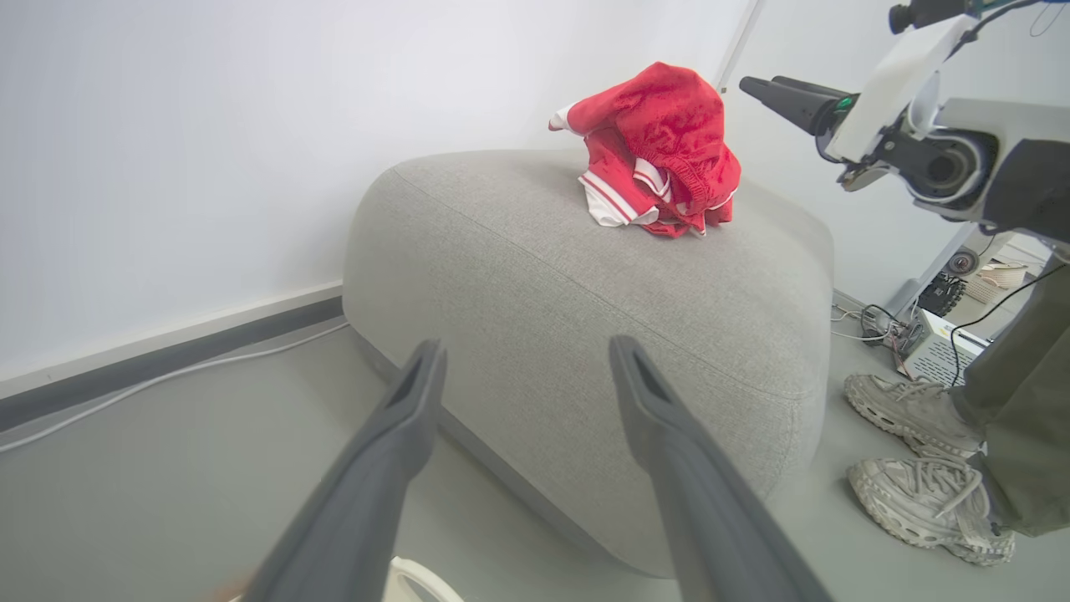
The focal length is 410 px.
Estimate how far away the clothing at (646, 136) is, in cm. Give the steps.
Real span ≈ 17.5 cm
Opposite edges: (621, 83), (691, 231)
Apparent span = √((691 − 621)² + (231 − 83)²) = 164 px
Distance = focal length × real span ÷ apparent span = 410 × 17.5 ÷ 164 = 43.8 cm
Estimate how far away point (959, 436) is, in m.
0.807
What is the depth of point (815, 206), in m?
1.472
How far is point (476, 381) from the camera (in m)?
0.441
